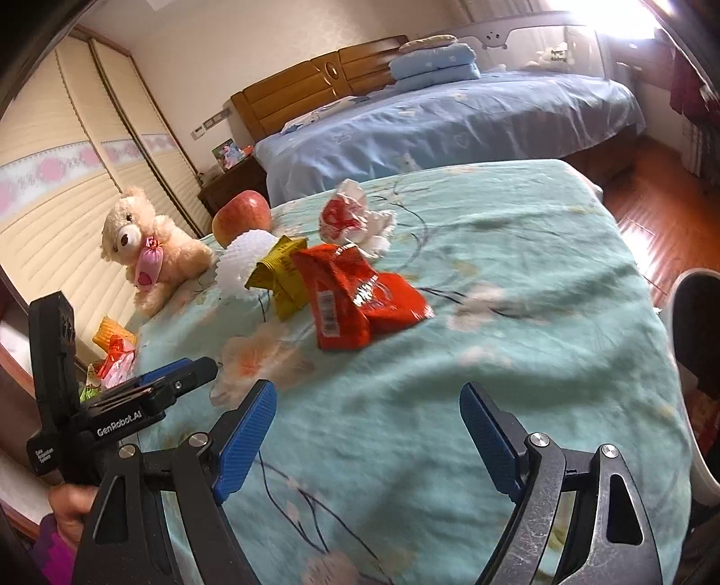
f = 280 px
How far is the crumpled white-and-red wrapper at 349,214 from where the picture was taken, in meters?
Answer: roughly 0.203 m
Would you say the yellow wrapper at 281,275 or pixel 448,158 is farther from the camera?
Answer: pixel 448,158
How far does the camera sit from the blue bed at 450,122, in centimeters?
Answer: roughly 46.1 cm
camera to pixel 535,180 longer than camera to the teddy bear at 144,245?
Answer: no
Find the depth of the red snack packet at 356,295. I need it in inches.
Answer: roughly 6.9 in
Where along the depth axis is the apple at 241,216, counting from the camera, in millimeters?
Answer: roughly 324 mm
